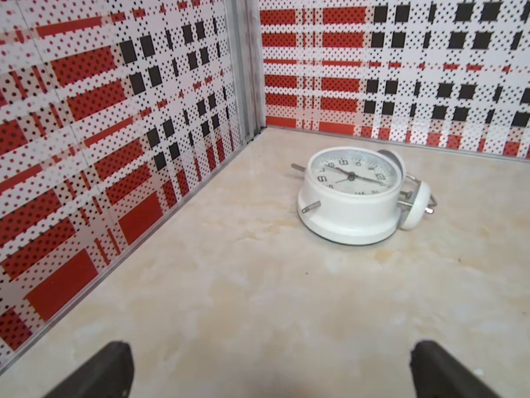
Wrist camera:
The white alarm clock sits 30.7 cm from the camera.
Measured across, the white alarm clock comes to 13.1 cm.
